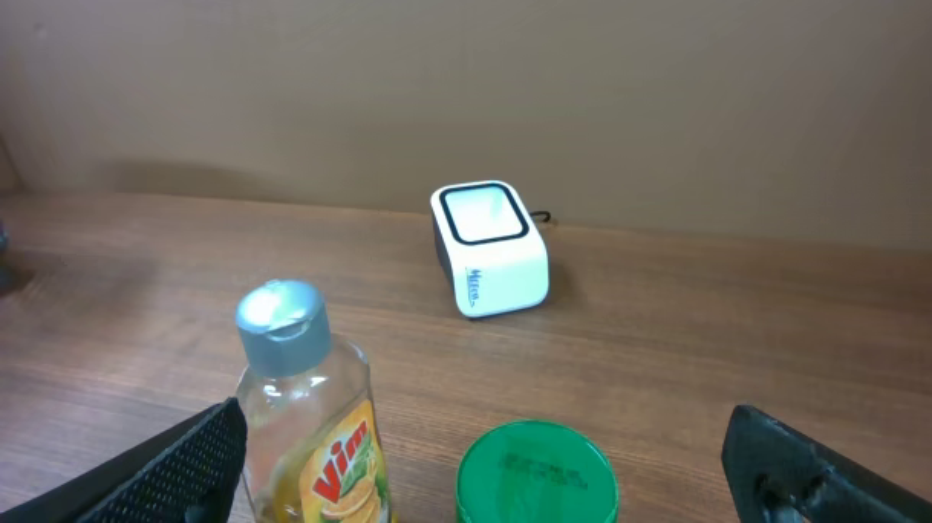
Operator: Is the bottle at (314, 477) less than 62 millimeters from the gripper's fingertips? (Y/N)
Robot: N
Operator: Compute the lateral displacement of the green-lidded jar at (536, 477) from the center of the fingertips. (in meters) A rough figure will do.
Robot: Maybe 0.02 meters right.
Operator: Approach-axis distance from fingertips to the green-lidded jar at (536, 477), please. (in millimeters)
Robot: Still 73 millimeters.
